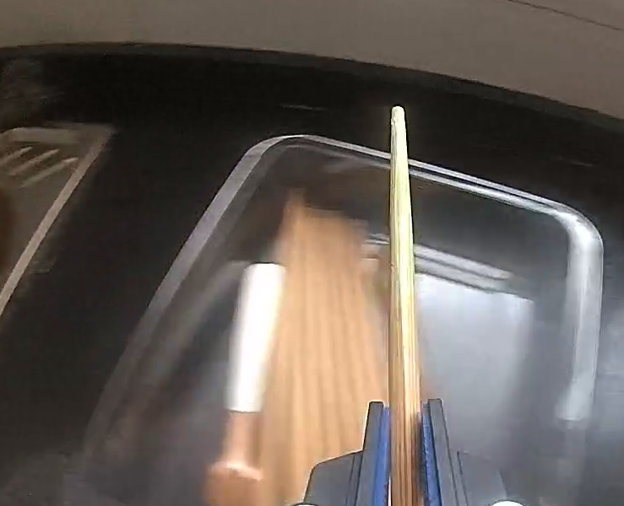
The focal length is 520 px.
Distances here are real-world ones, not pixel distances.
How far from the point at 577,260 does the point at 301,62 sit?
252 mm

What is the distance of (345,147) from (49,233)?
0.22 metres

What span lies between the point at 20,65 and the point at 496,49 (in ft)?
1.31

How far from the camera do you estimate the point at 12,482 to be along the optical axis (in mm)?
244

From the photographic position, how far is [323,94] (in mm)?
399

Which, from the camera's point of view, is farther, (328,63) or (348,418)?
(328,63)

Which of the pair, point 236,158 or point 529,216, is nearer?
point 529,216

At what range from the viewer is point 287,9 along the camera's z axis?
0.36 meters

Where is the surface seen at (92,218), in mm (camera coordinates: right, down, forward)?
(-160, -27, 353)

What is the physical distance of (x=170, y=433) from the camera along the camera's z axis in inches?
10.01

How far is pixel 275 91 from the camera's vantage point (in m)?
0.41

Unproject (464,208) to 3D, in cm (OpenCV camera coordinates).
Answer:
(9.3, -2.8, 31.0)

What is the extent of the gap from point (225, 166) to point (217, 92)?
0.286ft

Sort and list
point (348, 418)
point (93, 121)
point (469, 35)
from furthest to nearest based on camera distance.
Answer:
point (93, 121)
point (469, 35)
point (348, 418)

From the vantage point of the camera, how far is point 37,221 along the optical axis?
354 mm

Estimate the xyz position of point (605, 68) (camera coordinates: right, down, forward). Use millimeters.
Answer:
(202, -137, 310)

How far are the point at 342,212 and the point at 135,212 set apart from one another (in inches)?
5.82

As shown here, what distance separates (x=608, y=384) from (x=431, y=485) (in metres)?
0.25

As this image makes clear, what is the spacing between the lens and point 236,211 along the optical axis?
0.955 ft

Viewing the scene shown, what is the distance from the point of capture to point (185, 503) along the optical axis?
234 mm

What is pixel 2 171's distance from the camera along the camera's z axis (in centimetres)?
38.6

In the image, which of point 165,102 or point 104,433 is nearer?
point 104,433

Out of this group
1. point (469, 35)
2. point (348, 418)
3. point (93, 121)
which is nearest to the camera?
point (348, 418)
